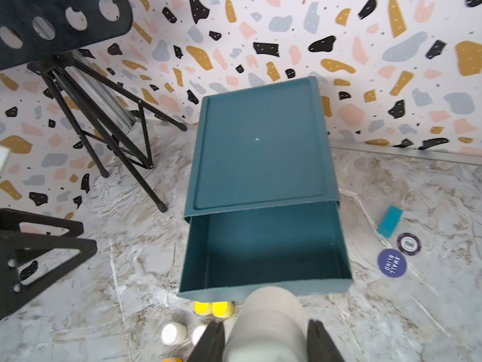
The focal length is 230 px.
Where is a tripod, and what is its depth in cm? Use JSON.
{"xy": [50, 67], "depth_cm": 37.9}
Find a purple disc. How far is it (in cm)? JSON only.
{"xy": [392, 264], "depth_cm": 42.2}
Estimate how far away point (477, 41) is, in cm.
34.5
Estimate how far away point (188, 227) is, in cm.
54.3
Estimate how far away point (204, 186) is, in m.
0.301
